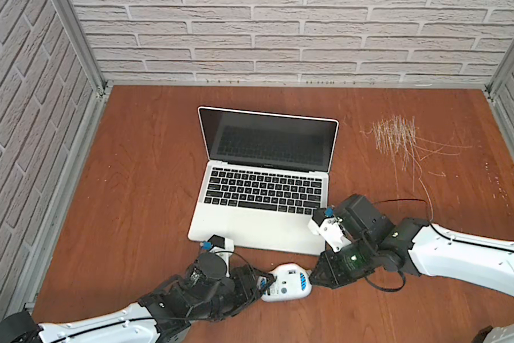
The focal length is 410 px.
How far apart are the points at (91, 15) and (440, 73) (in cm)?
99.6
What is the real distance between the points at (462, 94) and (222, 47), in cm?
71.4
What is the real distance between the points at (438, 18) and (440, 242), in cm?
70.2
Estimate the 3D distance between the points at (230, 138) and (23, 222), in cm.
50.3
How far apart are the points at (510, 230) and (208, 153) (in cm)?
73.1
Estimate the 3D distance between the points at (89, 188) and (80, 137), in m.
0.20
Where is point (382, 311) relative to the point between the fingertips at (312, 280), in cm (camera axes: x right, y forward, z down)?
14.1, 0.2, 6.3
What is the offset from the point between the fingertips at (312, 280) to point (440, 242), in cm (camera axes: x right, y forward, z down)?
15.9, -24.9, -14.7
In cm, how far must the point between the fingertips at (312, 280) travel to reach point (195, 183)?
37.4
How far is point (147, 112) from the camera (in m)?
1.17
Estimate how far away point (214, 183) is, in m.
1.01
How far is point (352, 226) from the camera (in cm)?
71.0
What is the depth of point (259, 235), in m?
0.94
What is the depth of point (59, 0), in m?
1.02
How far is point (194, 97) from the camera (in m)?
1.21
